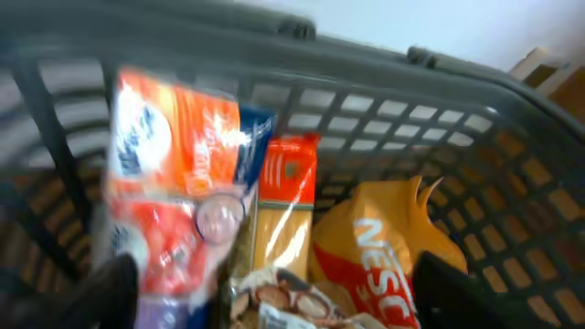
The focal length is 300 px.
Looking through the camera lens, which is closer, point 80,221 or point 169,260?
point 169,260

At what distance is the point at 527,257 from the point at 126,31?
0.363m

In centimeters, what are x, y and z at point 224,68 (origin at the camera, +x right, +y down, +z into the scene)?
(-3.8, -5.4, 16.6)

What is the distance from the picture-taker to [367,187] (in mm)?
265

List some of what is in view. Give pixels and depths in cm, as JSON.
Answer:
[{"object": "container", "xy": [366, 55], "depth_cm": 19.6}]

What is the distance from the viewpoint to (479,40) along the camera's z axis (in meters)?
0.431

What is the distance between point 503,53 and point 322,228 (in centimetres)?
44.3

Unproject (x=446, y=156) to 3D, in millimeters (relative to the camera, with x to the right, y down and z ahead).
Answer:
(167, -9, 321)

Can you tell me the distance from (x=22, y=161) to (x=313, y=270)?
0.723ft

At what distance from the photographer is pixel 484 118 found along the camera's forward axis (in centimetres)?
28.6

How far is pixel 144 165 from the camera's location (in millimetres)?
134

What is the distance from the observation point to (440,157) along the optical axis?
322mm

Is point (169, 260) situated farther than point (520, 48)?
No

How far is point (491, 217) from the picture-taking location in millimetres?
307

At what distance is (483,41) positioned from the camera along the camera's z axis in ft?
1.428

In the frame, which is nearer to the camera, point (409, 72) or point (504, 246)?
point (409, 72)

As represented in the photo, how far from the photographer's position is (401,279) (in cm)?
21.7

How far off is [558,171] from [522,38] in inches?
12.49
